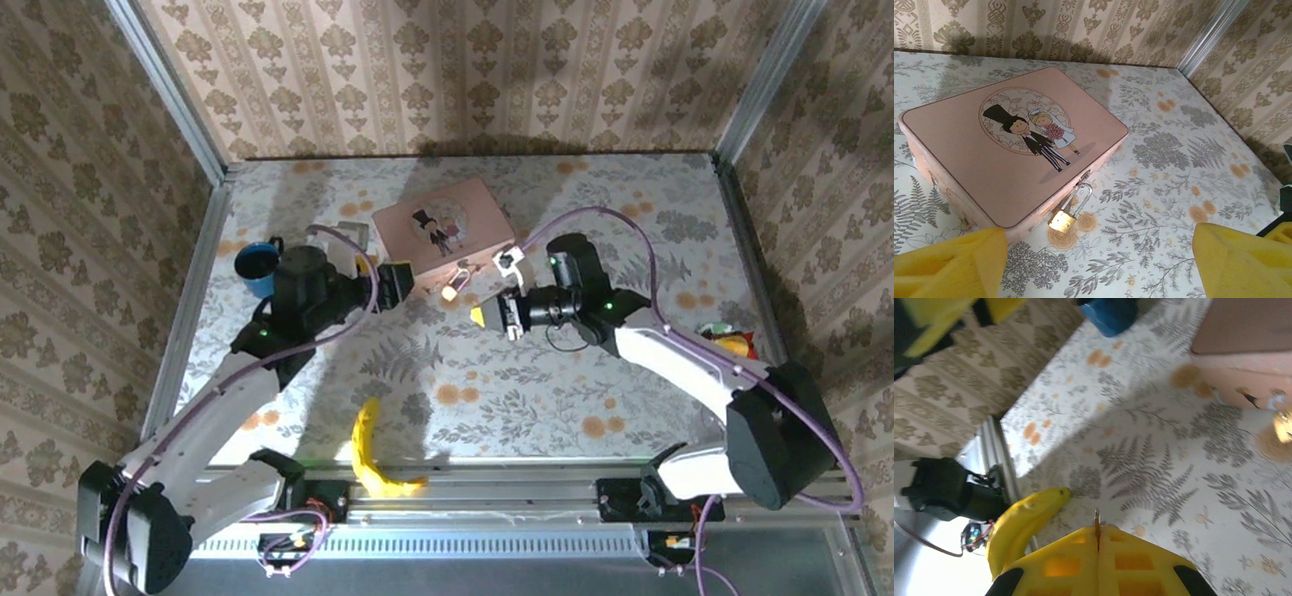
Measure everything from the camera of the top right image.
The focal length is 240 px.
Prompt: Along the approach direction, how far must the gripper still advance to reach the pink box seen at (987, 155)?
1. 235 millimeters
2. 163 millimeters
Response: 2.

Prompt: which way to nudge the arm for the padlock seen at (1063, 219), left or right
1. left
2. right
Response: 1.

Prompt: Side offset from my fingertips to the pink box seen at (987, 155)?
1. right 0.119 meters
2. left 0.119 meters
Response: 2.

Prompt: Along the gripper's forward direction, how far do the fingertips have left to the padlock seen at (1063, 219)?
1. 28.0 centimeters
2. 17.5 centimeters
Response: 2.

